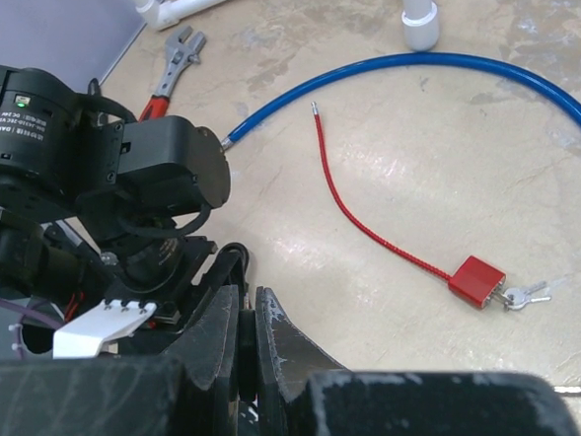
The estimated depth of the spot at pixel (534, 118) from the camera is 412 mm.
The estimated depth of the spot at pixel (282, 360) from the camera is 80 mm.
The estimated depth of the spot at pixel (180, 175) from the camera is 252 mm.
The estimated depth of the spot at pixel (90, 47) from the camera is 707 mm.
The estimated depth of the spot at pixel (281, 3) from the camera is 592 mm.
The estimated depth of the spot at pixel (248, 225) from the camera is 480 mm.
